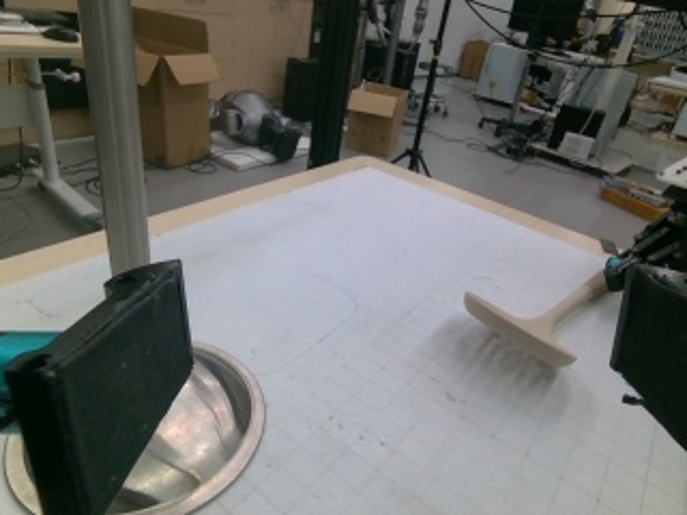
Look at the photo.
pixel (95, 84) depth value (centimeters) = 19
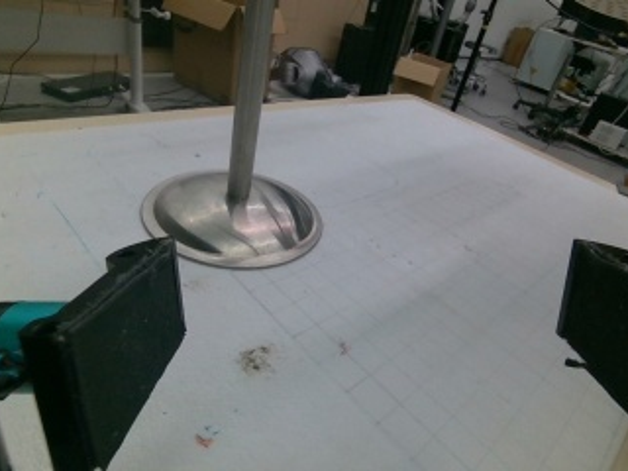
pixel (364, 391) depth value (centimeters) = 24
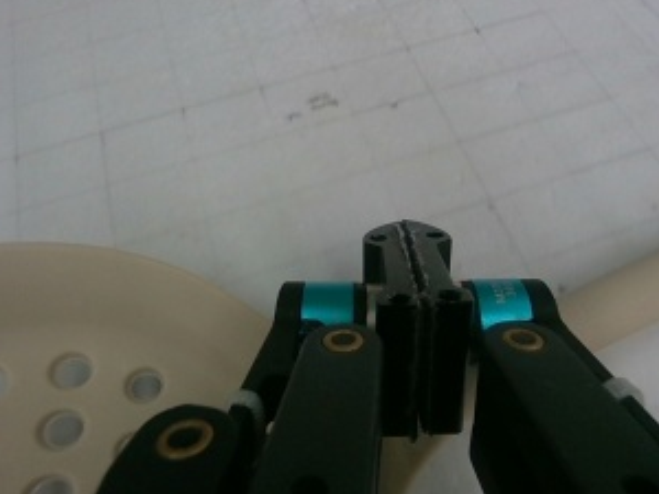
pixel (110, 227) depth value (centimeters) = 13
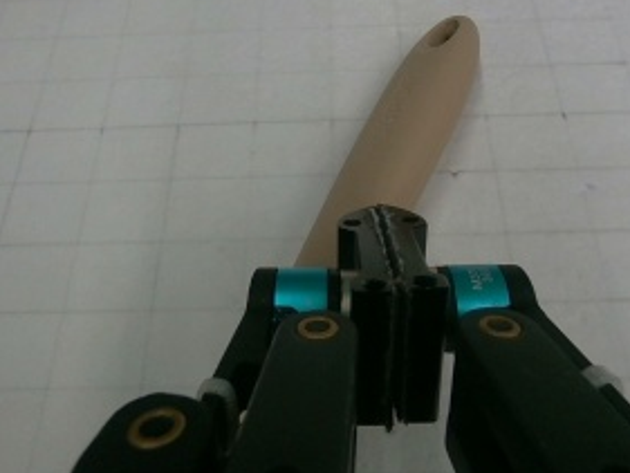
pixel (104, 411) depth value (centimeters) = 12
